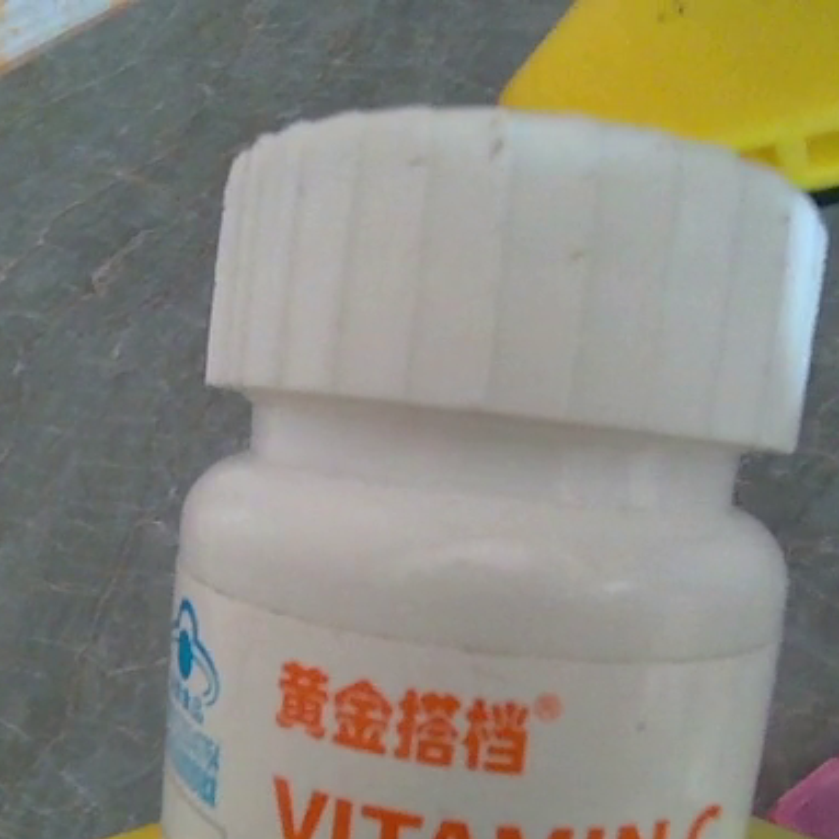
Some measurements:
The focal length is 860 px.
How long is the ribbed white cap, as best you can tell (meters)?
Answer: 0.041
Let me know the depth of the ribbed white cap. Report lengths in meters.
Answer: 0.049
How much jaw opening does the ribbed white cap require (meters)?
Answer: 0.017
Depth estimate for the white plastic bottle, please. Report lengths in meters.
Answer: 0.050
